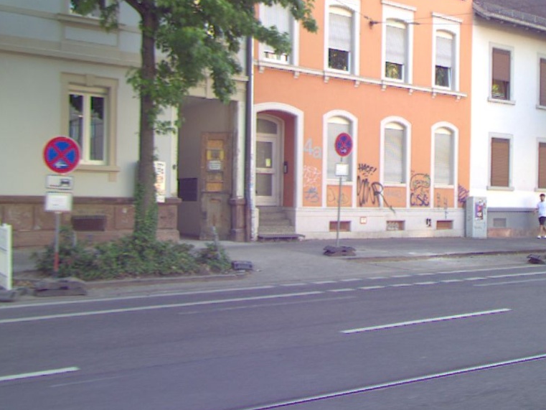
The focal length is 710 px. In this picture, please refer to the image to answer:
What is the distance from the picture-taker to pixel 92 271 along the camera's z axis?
12.8 m

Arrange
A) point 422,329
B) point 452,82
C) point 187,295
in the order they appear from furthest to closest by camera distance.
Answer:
point 452,82
point 187,295
point 422,329

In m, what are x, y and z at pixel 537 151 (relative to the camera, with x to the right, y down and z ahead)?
(10.66, -2.09, 27.44)

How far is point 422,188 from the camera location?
78.8ft

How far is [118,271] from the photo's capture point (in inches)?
516

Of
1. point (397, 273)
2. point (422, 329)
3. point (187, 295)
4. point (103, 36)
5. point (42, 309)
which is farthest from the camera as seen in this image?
point (103, 36)

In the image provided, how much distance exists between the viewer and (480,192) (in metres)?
24.9

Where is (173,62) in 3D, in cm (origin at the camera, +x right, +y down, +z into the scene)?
(-212, -298, 1572)

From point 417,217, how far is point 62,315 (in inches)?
648

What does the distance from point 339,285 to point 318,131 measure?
33.5 feet

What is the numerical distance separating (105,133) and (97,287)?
687 centimetres

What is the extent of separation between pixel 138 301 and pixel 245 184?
9904 millimetres

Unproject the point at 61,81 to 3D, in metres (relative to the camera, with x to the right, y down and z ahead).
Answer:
(-5.01, -2.86, 17.64)

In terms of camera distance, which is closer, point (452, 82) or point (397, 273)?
point (397, 273)

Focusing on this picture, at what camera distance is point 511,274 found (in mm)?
13719

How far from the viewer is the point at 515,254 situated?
18812 mm

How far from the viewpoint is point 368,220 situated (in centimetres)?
2267

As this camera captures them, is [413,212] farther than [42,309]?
Yes

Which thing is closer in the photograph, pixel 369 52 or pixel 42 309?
pixel 42 309

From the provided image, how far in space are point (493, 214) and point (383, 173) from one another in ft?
18.6

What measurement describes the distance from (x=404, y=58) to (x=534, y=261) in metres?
9.22

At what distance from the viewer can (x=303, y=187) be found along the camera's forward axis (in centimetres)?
2140

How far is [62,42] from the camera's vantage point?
17593mm
